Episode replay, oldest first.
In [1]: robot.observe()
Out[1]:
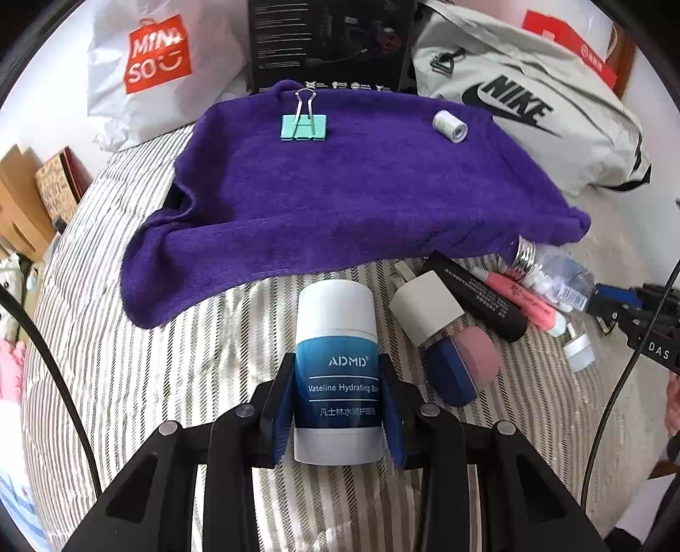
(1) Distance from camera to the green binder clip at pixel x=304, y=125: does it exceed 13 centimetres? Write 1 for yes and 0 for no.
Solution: 1
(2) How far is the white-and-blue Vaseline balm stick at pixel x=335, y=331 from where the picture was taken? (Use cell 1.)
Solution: About 10 centimetres
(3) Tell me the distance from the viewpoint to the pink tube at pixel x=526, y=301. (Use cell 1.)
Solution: About 14 centimetres
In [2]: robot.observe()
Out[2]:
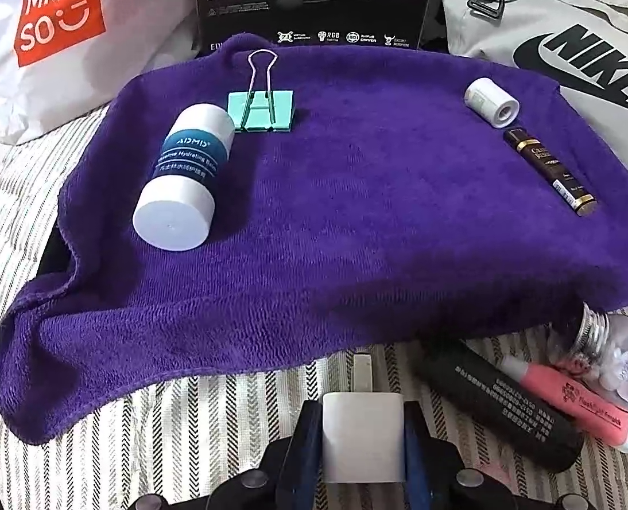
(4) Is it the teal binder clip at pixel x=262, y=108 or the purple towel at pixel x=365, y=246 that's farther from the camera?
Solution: The teal binder clip
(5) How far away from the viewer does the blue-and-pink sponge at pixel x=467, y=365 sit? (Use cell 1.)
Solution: About 11 centimetres
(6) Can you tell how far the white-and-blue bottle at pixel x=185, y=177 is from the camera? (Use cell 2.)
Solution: About 14 centimetres
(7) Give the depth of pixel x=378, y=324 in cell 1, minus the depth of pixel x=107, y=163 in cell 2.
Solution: -3 centimetres
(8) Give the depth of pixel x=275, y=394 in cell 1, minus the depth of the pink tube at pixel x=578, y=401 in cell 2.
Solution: -2 centimetres
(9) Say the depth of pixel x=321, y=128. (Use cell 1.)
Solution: About 21 centimetres
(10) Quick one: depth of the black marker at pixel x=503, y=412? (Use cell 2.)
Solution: About 11 centimetres
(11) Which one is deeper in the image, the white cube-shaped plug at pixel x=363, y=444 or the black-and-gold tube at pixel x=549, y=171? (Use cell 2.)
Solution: The black-and-gold tube
